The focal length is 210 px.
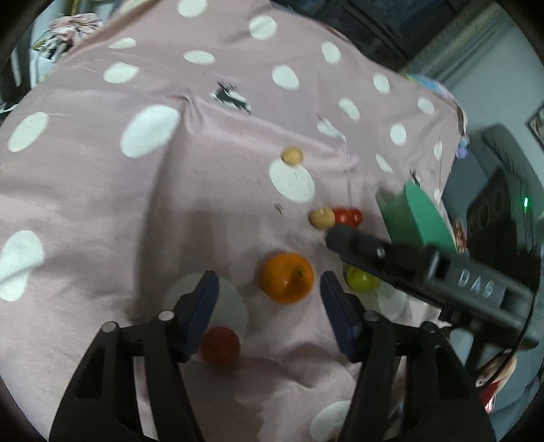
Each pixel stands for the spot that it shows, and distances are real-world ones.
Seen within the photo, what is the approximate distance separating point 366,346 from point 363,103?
61.8 cm

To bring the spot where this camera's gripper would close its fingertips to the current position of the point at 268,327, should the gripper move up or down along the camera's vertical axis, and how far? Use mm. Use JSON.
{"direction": "down", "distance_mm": 51}

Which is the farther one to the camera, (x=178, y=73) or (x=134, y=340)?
(x=178, y=73)

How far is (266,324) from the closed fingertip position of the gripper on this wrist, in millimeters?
55

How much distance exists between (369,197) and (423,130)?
502 millimetres

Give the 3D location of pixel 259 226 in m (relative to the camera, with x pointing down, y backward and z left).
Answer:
(0.004, -0.201, 0.013)

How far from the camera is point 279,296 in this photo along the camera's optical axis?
151mm

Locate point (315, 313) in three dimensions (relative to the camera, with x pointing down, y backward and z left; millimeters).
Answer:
(86, -180, -40)

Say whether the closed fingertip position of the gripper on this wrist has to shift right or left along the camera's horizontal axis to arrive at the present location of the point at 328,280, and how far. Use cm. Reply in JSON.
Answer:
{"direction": "right", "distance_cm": 2.9}

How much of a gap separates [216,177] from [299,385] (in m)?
0.199

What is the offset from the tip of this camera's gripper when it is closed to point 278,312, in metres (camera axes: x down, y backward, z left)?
(0.042, -0.035, -0.005)

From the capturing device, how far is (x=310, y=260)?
0.686 feet

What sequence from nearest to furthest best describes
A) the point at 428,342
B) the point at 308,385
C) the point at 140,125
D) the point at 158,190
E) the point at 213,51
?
the point at 428,342 → the point at 308,385 → the point at 158,190 → the point at 140,125 → the point at 213,51

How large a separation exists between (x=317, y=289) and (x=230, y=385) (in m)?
0.124

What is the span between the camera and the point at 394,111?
0.505 metres

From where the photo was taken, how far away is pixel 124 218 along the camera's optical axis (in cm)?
11.8

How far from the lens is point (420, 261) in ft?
0.244

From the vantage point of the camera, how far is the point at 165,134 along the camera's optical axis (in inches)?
6.40

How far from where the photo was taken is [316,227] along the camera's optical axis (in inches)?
8.97

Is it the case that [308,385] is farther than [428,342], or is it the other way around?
[308,385]

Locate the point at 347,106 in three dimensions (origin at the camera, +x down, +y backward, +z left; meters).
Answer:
(-0.309, -0.468, -0.200)

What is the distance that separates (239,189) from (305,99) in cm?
31.2

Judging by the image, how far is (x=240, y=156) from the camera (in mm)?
237

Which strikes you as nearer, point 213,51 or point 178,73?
point 178,73

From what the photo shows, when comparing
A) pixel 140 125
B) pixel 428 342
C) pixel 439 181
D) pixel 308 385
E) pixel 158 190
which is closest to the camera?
pixel 428 342

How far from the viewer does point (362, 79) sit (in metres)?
0.468

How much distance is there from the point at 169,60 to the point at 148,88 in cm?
14.9
